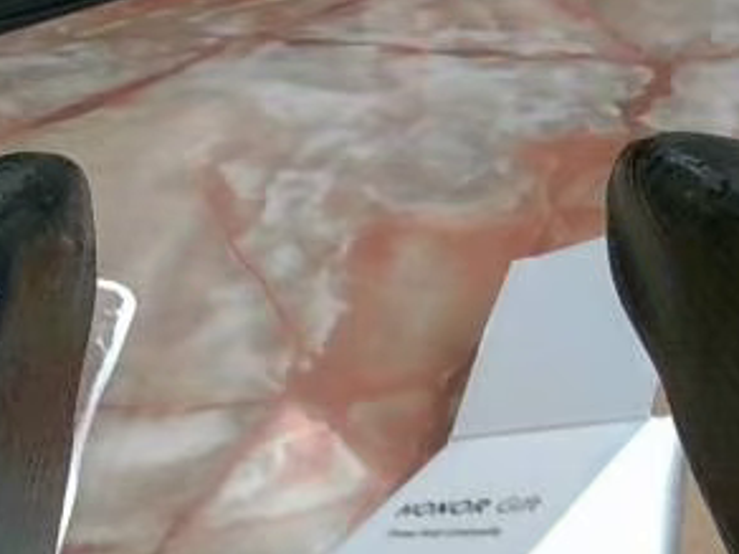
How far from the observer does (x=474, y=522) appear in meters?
0.208

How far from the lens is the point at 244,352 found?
30.5 cm

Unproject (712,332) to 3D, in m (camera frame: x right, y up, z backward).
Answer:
(0.026, -0.004, -0.083)

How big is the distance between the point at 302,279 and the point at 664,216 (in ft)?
0.843

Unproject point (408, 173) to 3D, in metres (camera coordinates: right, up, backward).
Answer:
(0.014, 0.041, -0.413)

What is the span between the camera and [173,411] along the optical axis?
28.1 centimetres

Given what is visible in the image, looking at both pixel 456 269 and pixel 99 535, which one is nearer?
pixel 99 535

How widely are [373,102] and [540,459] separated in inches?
11.49

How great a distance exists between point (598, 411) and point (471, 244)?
5.55 inches

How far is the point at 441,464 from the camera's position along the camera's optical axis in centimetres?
24.7

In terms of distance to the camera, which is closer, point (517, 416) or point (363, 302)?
point (517, 416)

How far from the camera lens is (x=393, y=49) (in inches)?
21.80

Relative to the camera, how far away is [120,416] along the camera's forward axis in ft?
0.911

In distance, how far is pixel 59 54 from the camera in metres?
0.570

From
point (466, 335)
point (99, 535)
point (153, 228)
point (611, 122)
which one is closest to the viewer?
point (99, 535)

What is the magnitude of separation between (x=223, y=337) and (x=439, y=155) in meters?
0.152

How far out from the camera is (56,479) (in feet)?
0.267

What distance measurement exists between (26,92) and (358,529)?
1.198ft

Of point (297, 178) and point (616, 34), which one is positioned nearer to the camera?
point (297, 178)

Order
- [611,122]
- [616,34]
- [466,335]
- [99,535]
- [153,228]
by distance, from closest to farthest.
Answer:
[99,535]
[466,335]
[153,228]
[611,122]
[616,34]

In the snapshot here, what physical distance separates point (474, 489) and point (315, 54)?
1.211 ft

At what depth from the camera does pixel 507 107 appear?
18.67 inches

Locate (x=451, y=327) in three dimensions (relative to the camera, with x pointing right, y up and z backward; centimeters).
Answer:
(2.4, -1.5, -31.7)
